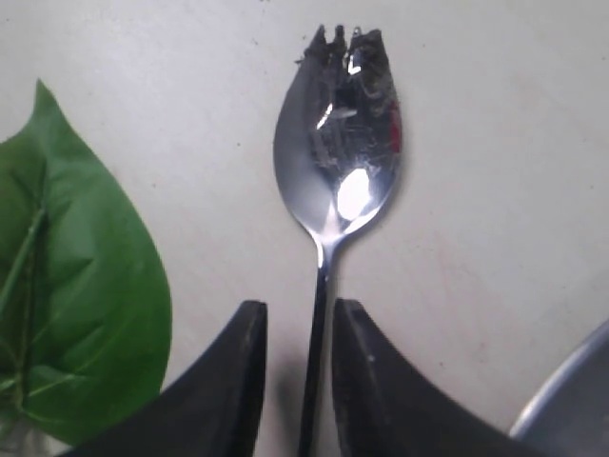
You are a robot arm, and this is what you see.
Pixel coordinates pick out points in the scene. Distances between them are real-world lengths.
est. distance point <69, 282> to point <312, 404>: 8.0 cm
range to the green leaf near <76, 285>: 14.0 cm
Euclidean distance the spoon near <338, 162> to the green leaf near <76, 285>: 8.6 cm
camera-nearest of point <312, 404> and point <217, 80>: point <312, 404>
the spoon near <338, 162> camera depth: 14.6 cm
camera depth of point <575, 344>: 13.8 cm
point <504, 292> distance to camera: 14.2 cm
